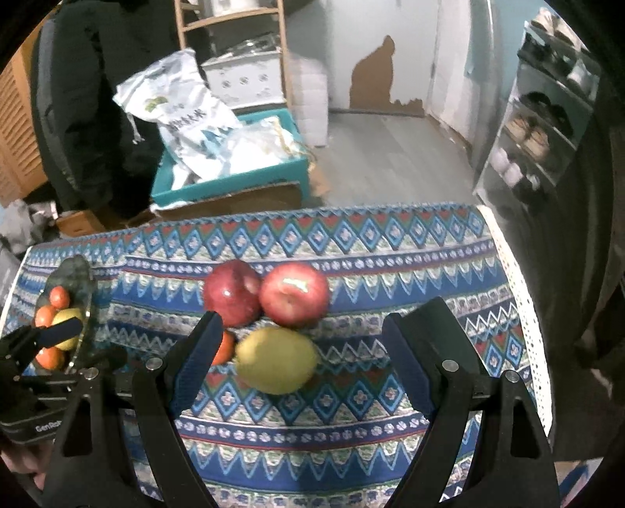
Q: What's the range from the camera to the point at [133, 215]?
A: Looks like 77.1 centimetres.
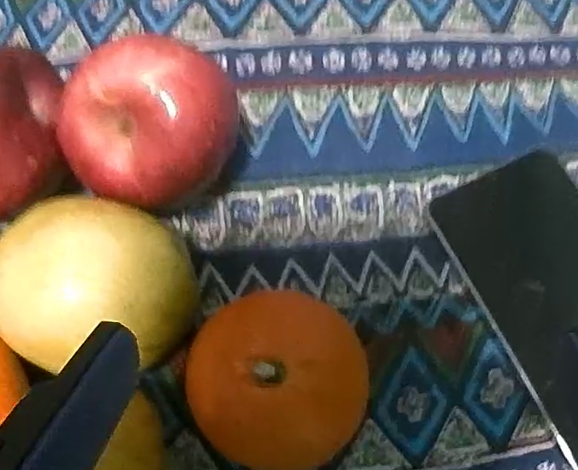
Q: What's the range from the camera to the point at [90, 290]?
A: Looks like 16.1 centimetres.
